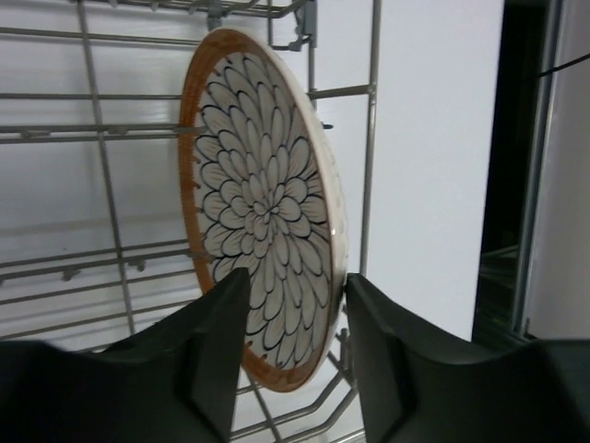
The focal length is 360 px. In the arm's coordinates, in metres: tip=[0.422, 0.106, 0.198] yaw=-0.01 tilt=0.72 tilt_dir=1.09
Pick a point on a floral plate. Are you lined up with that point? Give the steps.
Floral plate: pixel (261, 191)
Where the gripper would land if lowered straight down: (245, 233)
Error right in the image ≈ 0.006 m
Error up in the image ≈ 0.028 m
Image right, in the arm's axes = (cos(yaw), sin(yaw)) = (cos(-0.01), sin(-0.01)) = (1.000, -0.010)
Image up, in the arm's axes = (-sin(yaw), cos(yaw)) = (0.010, 1.000)
Move = error right × image right + error up × image up = 0.006 × (1.000, -0.010) + 0.028 × (0.010, 1.000) = (0.006, 0.028) m
Goal = tip + move = (0.422, 0.106) + (0.006, 0.028) = (0.428, 0.134) m
Distance to move = √(0.006² + 0.028²) = 0.029 m
Lined up (within 0.02 m)? 0.029 ≥ 0.02, so no
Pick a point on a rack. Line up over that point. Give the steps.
Rack: pixel (134, 258)
Where the gripper would land if lowered straight down: (245, 233)
Error right in the image ≈ -0.071 m
Error up in the image ≈ -0.042 m
Image right, in the arm's axes = (cos(yaw), sin(yaw)) = (cos(-0.01), sin(-0.01)) = (1.000, -0.010)
Image up, in the arm's axes = (-sin(yaw), cos(yaw)) = (0.010, 1.000)
Move = error right × image right + error up × image up = -0.071 × (1.000, -0.010) + (-0.042) × (0.010, 1.000) = (-0.071, -0.041) m
Goal = tip + move = (0.422, 0.106) + (-0.071, -0.041) = (0.351, 0.065) m
Distance to move = √((-0.071)² + (-0.041)²) = 0.082 m
Lined up before the move (within 0.02 m)? 0.082 ≥ 0.02, so no
